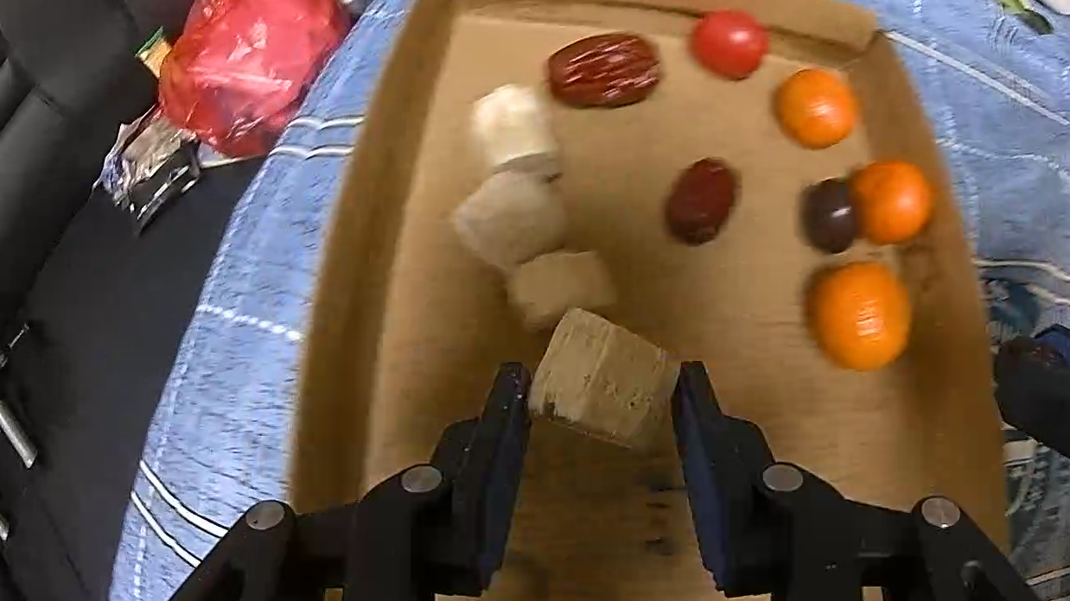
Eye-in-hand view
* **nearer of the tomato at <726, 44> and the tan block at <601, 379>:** tan block
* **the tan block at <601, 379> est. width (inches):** 1.1
